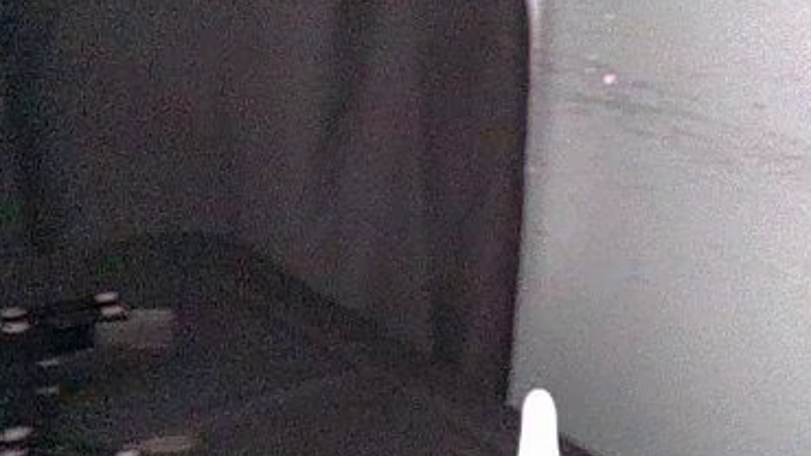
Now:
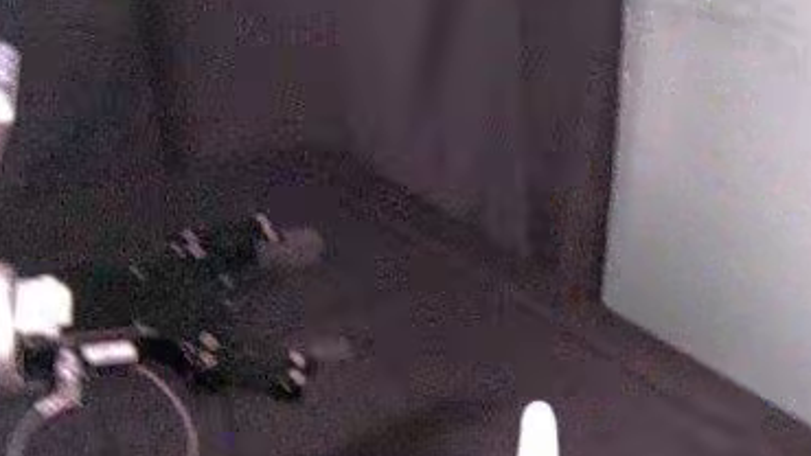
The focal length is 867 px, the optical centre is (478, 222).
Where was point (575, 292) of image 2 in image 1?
[476, 391]
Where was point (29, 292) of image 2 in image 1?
out of view
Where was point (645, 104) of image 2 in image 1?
[551, 195]
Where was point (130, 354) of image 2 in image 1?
out of view
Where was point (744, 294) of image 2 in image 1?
[655, 394]
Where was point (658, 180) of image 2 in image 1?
[565, 275]
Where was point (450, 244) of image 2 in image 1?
[338, 336]
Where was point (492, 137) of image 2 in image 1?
[392, 227]
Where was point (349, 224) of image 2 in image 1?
[229, 315]
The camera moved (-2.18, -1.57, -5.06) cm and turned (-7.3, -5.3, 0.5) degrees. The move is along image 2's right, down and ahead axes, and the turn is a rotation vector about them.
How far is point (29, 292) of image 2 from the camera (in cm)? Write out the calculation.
Same point in image 1: out of view, so can't triangulate
Depth by eye ≈ 40.6 cm
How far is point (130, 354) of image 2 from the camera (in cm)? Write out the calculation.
Same point in image 1: out of view, so can't triangulate
Depth by eye ≈ 41.1 cm
